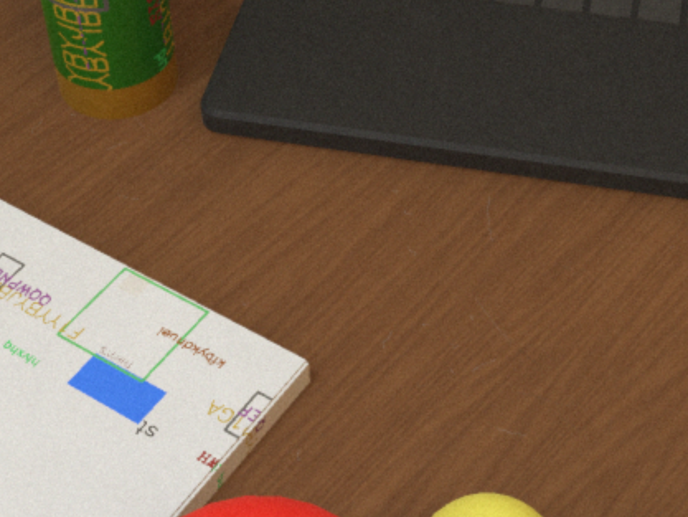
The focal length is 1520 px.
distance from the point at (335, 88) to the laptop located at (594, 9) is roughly 11.1 cm
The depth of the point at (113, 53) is 55.3 cm.
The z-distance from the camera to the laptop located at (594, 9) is 59.5 cm.
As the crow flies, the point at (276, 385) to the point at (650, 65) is 20.2 cm.
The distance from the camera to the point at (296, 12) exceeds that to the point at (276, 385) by 12.1 cm.
